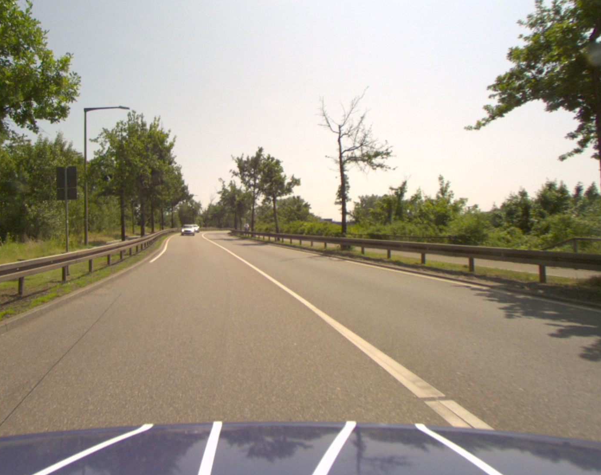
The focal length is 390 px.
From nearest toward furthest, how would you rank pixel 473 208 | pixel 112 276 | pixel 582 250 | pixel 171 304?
pixel 171 304 → pixel 112 276 → pixel 582 250 → pixel 473 208

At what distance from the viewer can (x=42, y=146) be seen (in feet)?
66.3

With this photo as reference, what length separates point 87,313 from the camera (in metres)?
6.83

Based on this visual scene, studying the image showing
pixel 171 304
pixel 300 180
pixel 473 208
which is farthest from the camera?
pixel 300 180

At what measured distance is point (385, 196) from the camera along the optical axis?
2748 cm

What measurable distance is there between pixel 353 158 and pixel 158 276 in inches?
506

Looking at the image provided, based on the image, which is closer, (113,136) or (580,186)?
(113,136)

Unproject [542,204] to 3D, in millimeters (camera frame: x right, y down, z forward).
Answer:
(9447, -1396, 18446)

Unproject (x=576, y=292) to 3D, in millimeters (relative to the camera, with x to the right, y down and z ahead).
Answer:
(5233, 1067, 9148)

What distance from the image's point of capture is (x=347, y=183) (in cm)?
2038

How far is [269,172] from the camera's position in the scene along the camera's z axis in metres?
31.2

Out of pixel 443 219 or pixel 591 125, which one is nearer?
pixel 591 125

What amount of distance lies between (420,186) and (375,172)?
6999 millimetres

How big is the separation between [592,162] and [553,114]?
4.34ft

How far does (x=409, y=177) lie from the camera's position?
1111 inches

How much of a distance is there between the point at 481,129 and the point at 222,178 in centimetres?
5734

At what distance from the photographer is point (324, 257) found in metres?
18.8

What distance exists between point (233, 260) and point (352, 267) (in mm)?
5373

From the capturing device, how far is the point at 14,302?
688 cm

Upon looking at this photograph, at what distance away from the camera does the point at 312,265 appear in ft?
50.0

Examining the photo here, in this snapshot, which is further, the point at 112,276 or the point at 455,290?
the point at 112,276

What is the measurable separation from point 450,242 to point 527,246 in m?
2.54

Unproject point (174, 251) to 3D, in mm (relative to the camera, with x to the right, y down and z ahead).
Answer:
(-7261, 843, 21513)
